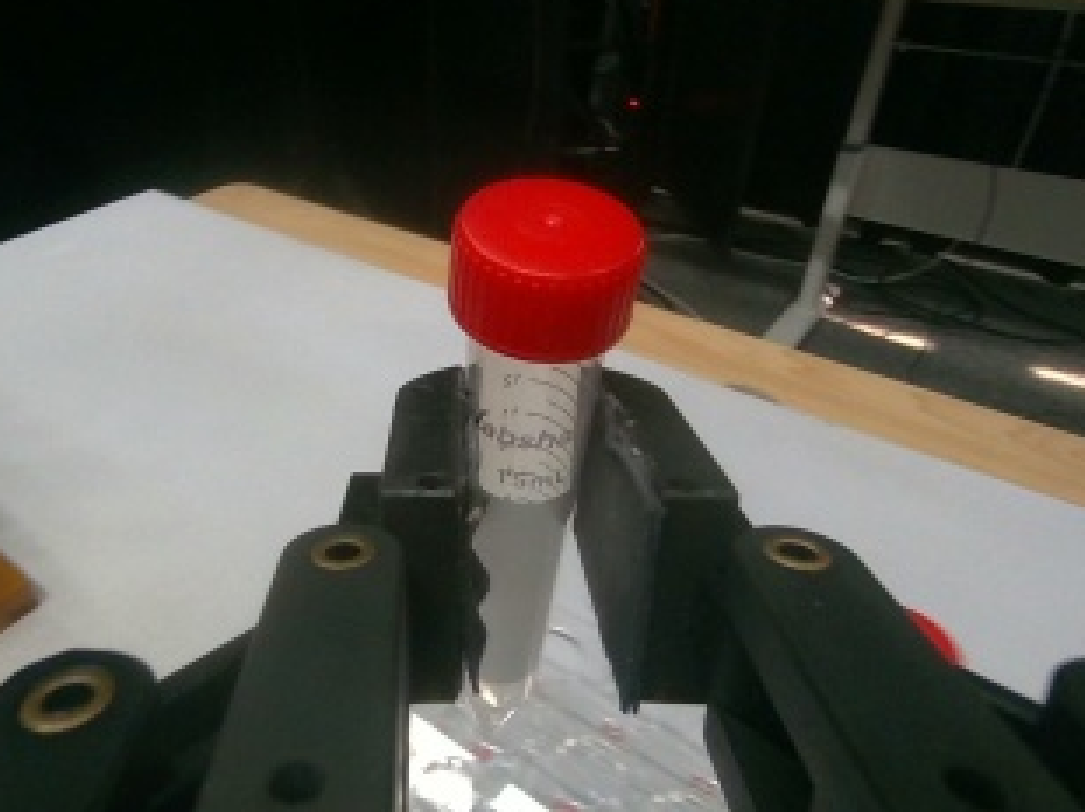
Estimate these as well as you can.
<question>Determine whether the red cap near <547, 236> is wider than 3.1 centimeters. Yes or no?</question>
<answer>no</answer>
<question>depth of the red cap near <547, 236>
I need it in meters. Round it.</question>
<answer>Looks like 0.07 meters.</answer>
